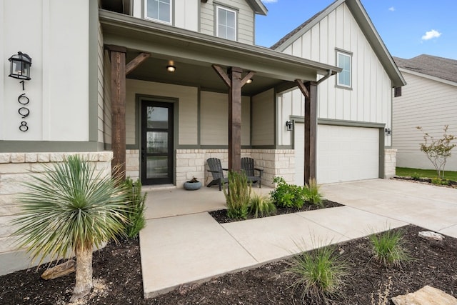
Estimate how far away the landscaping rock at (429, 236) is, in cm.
281.1
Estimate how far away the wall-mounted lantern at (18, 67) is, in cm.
207.8
